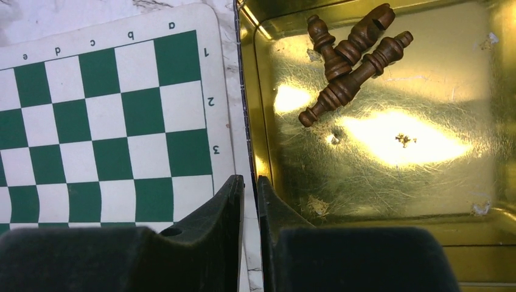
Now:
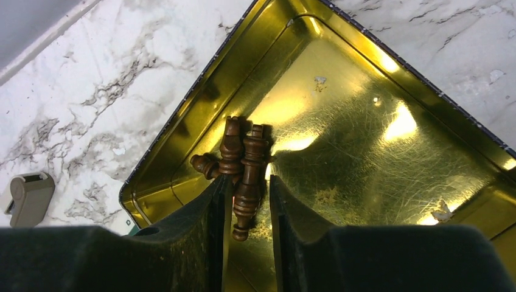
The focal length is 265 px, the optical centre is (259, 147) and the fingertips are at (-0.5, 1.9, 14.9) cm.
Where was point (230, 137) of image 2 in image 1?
[377, 25]
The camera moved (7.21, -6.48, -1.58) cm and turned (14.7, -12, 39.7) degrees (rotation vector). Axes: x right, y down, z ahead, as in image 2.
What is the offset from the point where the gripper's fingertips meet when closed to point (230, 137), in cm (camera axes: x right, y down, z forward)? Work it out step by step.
Match in image 1: (377, 25)
Lens distortion: small
Without the rotation = (377, 25) rotated by (-14.7, 12, -39.7) degrees = (343, 28)
Shift in x = 343 - 230 = 113 px
Pixels from centre = 343 - 259 = 84 px
Depth = (focal length * move right - pixels from centre * move ahead) / shift = (265 * 7.21 - 84 * (-1.58)) / 113 = (1910.65 - (-132.72)) / 113 = 2043.37 / 113 = 18.1 cm
Right of the camera = (x - centre x) * depth / focal length = (230 - 259) * 18.1 / 265 = -2.0 cm
Down from the camera = (y - centre y) * depth / focal length = (137 - 147) * 18.1 / 265 = -0.7 cm
Offset = (right, down, depth) - fingertips = (-2.0, -0.7, 18.1) - (-0.5, 1.9, 14.9) = (-1.5, -2.6, 3.2) cm
Between the fingers? no
